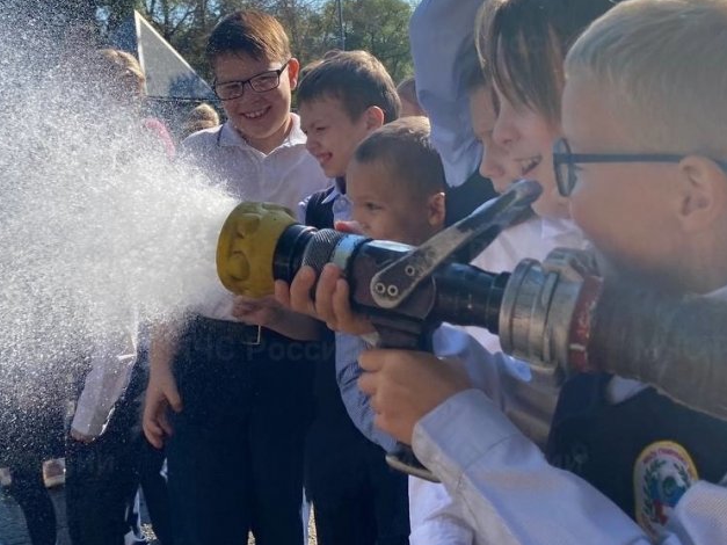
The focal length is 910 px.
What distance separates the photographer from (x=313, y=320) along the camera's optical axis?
3.03 m

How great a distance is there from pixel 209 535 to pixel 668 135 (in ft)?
7.95

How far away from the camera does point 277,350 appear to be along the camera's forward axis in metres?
3.21

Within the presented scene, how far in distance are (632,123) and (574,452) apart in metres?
0.52

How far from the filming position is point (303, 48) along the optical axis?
141 feet

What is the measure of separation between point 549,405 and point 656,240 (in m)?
0.48

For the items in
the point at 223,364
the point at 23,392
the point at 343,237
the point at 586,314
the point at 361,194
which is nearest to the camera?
the point at 586,314

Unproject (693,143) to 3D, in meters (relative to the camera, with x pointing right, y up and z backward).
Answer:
(0.45, 0.18, -1.28)

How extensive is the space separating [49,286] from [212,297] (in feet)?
3.17

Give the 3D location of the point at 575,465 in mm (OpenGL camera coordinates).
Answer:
(331, -302, -1464)

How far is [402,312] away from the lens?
1441 millimetres

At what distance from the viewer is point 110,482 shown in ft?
12.0

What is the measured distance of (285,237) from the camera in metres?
1.70

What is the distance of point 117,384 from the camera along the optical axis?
11.7 feet

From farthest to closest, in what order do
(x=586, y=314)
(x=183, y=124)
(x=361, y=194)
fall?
(x=183, y=124), (x=361, y=194), (x=586, y=314)

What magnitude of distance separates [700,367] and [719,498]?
227 millimetres

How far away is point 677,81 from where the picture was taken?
1.28 meters

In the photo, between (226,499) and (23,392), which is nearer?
(226,499)

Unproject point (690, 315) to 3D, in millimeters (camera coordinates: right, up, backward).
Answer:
(390, -51, -1122)

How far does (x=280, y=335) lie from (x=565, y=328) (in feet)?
6.92

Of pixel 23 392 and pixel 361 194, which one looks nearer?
pixel 361 194

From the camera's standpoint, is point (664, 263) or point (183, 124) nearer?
point (664, 263)

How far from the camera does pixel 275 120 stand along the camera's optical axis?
3583 mm
